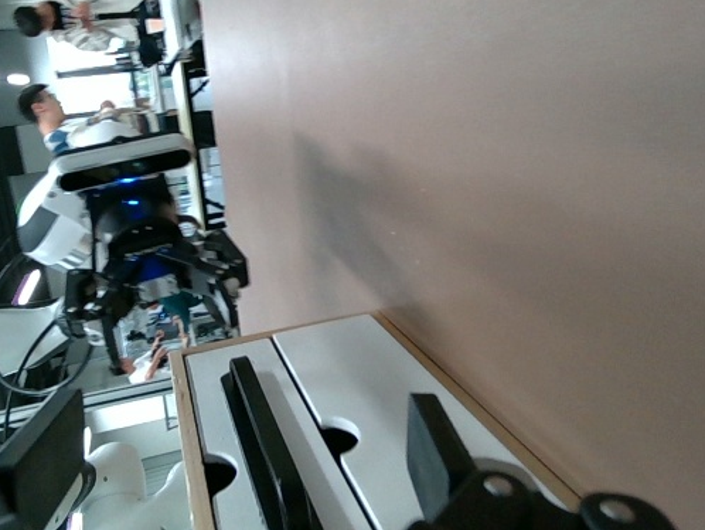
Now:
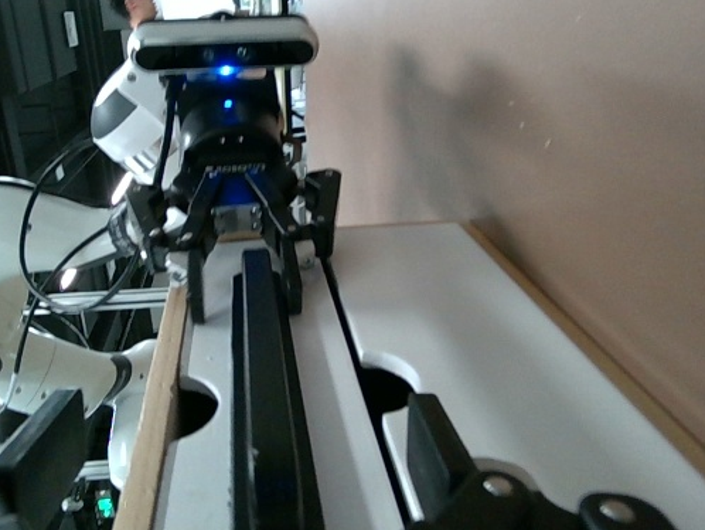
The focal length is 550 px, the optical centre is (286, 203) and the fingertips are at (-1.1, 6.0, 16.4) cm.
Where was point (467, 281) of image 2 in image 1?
[385, 362]
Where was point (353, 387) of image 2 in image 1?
[319, 441]
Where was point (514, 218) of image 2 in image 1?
[418, 308]
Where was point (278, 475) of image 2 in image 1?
[294, 490]
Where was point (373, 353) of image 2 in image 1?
[326, 418]
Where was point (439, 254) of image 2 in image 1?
[359, 340]
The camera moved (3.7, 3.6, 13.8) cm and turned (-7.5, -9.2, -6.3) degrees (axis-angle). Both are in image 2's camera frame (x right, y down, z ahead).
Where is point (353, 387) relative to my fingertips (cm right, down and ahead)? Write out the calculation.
Same point in image 1: (319, 441)
Lens distortion: small
Corrected for the turn = (319, 441) rotated by (7.5, 9.2, 6.3) degrees = (384, 370)
Shift in x = 384 - 353 = 31 px
Pixels from centre = 384 - 286 = 98 px
Depth = (focal length * move right - pixels from centre * move ahead) / shift = (550 * 3.7 - 98 * 13.8) / 31 = (2035 - 1352.4) / 31 = 682.6 / 31 = 22.0 cm
Right of the camera = (x - centre x) * depth / focal length = (353 - 286) * 22.0 / 550 = 2.7 cm
Down from the camera = (y - centre y) * depth / focal length = (387 - 203) * 22.0 / 550 = 7.4 cm
From the fingertips = (right, down, depth) - fingertips = (2.7, 7.4, 22.0) - (-1.1, 6.0, 16.4) = (3.8, 1.4, 5.6) cm
Would closing now pinch that exact spot? no
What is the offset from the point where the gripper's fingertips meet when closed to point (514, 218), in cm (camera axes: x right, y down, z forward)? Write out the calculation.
Same point in image 1: (418, 308)
Lens distortion: small
Corrected for the turn = (418, 308) rotated by (7.5, 9.2, 6.3) degrees = (503, 257)
Shift in y = 257 - 218 = 39 px
Pixels from centre = 257 - 203 = 54 px
Depth = (focal length * move down - pixels from centre * move ahead) / shift = (550 * 3.6 - 54 * 13.8) / 39 = (1980 - 745.2) / 39 = 1234.8 / 39 = 31.7 cm
Right of the camera = (x - centre x) * depth / focal length = (514 - 286) * 31.7 / 550 = 13.1 cm
Down from the camera = (y - centre y) * depth / focal length = (218 - 203) * 31.7 / 550 = 0.9 cm
From the fingertips = (right, down, depth) - fingertips = (13.1, 0.9, 31.7) - (-1.1, 6.0, 16.4) = (14.2, -5.1, 15.3) cm
Would closing now pinch that exact spot? no
